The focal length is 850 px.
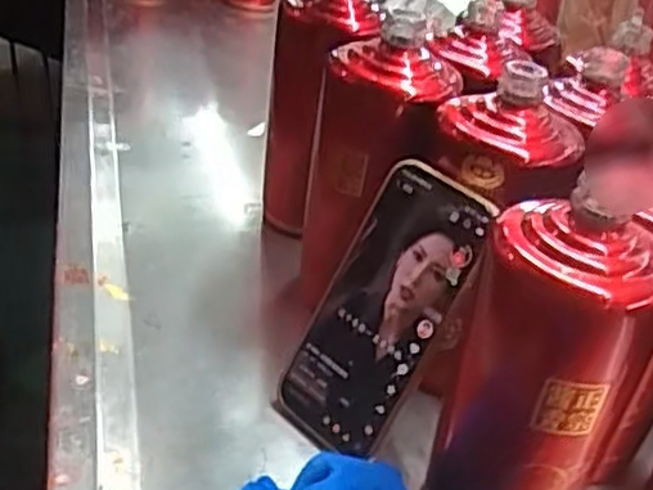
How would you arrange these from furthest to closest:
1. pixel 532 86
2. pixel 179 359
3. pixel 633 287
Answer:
pixel 179 359 > pixel 532 86 > pixel 633 287

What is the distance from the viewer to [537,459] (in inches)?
14.44

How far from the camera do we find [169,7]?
3.435ft

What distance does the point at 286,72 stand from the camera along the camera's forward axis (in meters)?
0.642

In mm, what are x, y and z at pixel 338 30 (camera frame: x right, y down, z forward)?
(9, -140, 572)

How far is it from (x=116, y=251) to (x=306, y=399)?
0.242 meters

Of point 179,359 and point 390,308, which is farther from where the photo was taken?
point 179,359

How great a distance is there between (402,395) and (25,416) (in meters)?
0.783

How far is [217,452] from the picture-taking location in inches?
17.83

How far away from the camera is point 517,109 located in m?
0.442

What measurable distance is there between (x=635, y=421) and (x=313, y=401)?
17.5 centimetres

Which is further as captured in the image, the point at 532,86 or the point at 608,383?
the point at 532,86

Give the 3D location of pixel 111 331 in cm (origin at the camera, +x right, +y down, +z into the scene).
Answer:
(-12.9, 5.2, 52.1)

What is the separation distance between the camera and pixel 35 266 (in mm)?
1891

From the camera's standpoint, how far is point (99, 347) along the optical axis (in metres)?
0.503

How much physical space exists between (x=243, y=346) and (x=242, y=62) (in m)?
0.490

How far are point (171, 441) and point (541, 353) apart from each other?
209 millimetres

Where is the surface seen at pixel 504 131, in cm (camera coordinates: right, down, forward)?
(9.3, -5.9, 44.3)

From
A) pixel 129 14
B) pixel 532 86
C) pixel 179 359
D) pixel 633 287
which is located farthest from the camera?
pixel 129 14

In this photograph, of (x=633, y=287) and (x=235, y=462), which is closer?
(x=633, y=287)

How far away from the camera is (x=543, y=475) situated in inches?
14.60

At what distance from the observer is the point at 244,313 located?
1.851 ft

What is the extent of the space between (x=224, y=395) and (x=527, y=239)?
209mm
